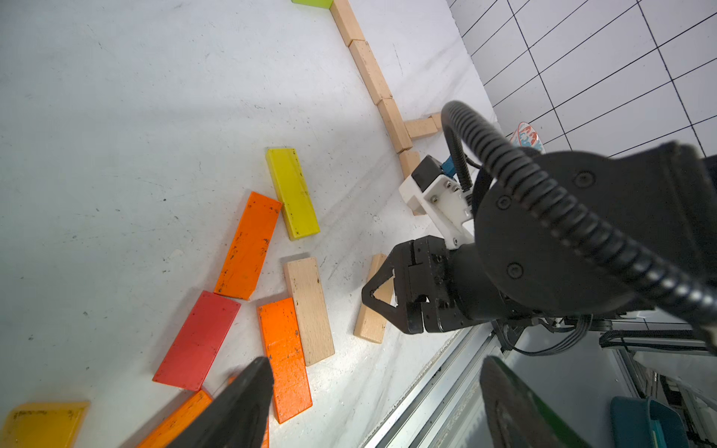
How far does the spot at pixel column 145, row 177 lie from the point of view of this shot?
I'd say 20.1 centimetres.
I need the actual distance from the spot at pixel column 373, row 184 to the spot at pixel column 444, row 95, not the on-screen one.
28.0 centimetres
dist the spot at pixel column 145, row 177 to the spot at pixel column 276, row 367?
About 17.8 centimetres, straight-line.
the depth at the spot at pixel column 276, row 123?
It's about 27.6 centimetres away.
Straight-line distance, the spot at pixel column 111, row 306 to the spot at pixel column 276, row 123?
They're about 20.2 centimetres apart.
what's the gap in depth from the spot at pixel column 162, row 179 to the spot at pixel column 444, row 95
Around 28.3 centimetres, I think.
